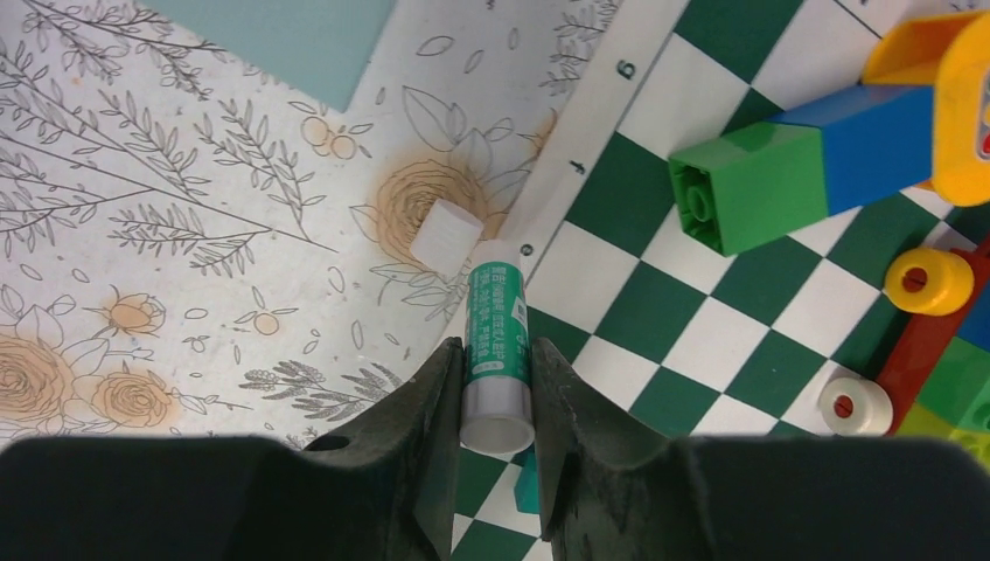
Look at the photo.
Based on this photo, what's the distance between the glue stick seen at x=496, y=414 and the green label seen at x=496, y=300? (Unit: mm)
41
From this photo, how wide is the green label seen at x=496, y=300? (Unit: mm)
17
